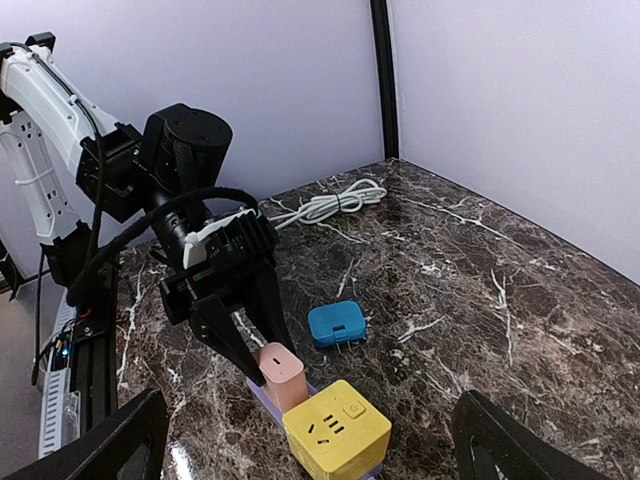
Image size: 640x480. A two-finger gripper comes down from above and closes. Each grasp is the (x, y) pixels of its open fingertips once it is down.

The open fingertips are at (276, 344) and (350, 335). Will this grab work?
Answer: No

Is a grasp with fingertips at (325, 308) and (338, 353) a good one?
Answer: Yes

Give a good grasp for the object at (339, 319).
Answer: [[303, 336], [370, 320]]

